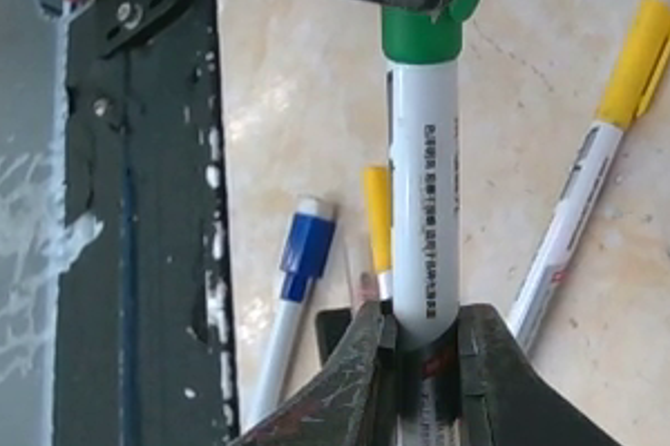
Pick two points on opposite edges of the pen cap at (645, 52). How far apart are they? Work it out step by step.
Physical span ≈ 4.0 cm
Endpoints: (617, 124), (666, 2)
Span in pixels = √((666 - 617)² + (124 - 2)²) = 131 px
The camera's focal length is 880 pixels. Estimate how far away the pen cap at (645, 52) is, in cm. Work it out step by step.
Depth = focal length · physical span / span in pixels = 880 · 4.0 / 131 = 26.9 cm
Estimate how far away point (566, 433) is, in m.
0.090
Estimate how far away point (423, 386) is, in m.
0.133
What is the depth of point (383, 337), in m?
0.125
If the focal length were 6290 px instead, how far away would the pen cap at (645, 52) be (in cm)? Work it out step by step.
Depth = focal length · physical span / span in pixels = 6290 · 4.0 / 131 = 192.1 cm
